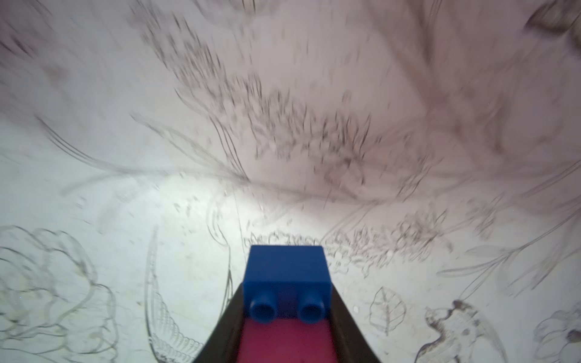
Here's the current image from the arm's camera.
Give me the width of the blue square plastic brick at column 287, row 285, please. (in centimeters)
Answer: From the image, the width of the blue square plastic brick at column 287, row 285 is estimated at 3.2 centimeters.
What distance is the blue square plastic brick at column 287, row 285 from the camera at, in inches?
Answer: Seen from the camera, the blue square plastic brick at column 287, row 285 lies at a depth of 2.8 inches.
